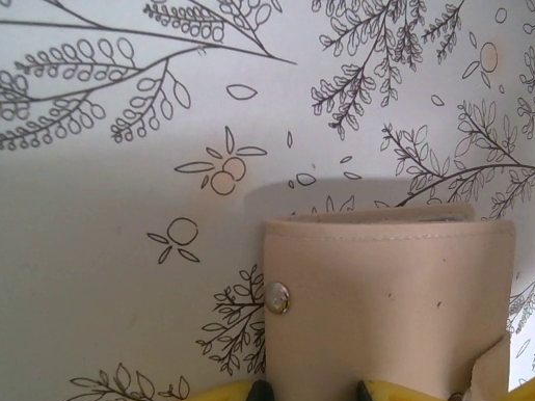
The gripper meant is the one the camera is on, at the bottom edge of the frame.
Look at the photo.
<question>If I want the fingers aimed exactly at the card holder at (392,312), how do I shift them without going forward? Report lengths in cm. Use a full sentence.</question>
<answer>For a straight-on approach to the card holder, shift the end effector 1.9 centimeters to the right and 1.9 centimeters up.</answer>
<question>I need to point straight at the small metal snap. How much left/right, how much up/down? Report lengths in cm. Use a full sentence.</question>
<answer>To center the small metal snap on the tool axis, the gripper moves 0.7 centimeters to the left and 2.6 centimeters up.</answer>
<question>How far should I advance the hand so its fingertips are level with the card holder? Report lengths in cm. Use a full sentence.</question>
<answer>Measured along the approach axis, the fingertips are short of the card holder by 0.7 centimeters.</answer>
